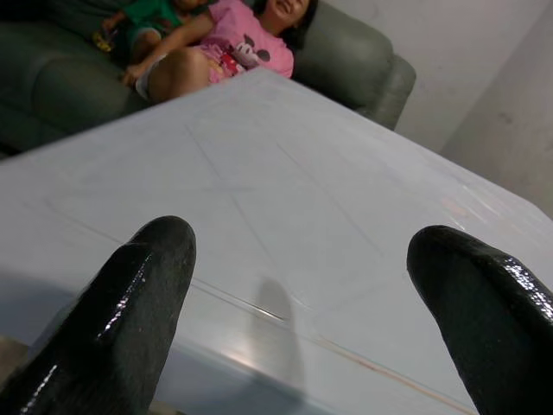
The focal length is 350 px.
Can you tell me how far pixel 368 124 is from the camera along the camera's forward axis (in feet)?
2.513

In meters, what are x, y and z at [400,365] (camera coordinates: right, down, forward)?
(0.065, 0.085, 0.192)

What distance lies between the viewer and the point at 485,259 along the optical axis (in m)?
0.075

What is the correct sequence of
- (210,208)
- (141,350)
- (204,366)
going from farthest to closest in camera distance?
1. (210,208)
2. (204,366)
3. (141,350)

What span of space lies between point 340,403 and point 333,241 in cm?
13.0

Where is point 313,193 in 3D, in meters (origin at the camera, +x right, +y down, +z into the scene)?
(0.030, -0.014, 0.333)

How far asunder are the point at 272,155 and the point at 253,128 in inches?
2.51

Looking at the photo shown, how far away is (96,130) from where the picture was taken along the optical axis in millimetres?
244

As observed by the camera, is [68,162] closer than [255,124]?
Yes

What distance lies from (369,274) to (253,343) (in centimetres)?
12.3

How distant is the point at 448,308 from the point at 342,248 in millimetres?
185

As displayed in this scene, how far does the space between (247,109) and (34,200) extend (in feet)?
1.107

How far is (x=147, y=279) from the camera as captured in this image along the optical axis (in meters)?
0.069

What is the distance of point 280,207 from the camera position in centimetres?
27.8

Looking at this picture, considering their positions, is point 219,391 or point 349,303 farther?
point 349,303

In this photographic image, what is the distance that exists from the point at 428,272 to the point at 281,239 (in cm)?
15.1

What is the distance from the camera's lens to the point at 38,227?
0.151m

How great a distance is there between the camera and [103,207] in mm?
182

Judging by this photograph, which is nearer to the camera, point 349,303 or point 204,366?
point 204,366

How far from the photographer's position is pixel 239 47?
1.222m

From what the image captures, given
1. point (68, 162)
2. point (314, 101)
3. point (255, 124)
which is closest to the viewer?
point (68, 162)

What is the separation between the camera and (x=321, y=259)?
0.243 metres

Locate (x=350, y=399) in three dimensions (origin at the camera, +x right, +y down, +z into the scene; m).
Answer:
(0.031, 0.087, 0.159)
